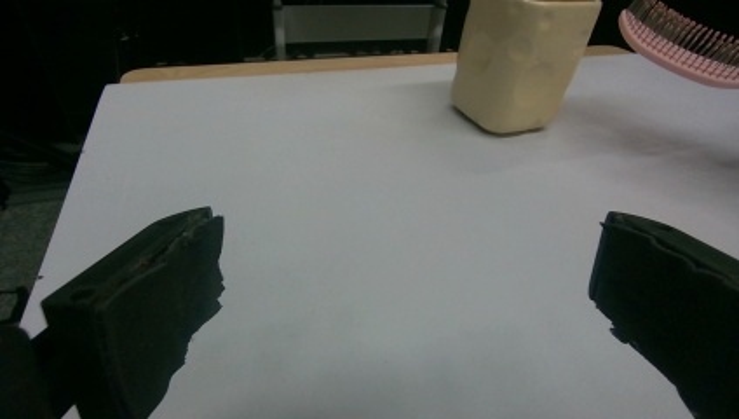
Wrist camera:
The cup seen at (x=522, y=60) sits 296 mm from the camera.
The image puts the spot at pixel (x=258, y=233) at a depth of 227 mm.
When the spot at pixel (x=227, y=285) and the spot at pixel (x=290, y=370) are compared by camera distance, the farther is the spot at pixel (x=227, y=285).
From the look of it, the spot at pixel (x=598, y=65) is 531 mm from the camera.
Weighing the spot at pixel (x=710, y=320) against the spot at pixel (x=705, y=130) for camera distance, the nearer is the spot at pixel (x=710, y=320).
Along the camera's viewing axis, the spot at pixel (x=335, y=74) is 431 mm out.
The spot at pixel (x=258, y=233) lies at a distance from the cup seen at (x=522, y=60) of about 238 mm.
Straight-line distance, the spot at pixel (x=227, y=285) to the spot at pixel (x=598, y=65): 574 mm.
